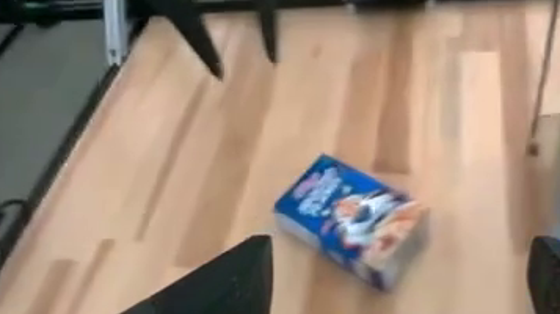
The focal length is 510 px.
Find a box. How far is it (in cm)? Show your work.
Location: (355, 217)
Edges: (297, 181), (415, 255)
Apparent size = √((415 - 297)² + (255 - 181)²) = 139 px
True size ≈ 12.6 cm
Depth = focal length × true size / apparent size = 510 × 12.6 / 139 = 46.2 cm
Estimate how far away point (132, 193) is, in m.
0.540
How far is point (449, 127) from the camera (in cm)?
54.1
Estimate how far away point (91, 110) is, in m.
0.636
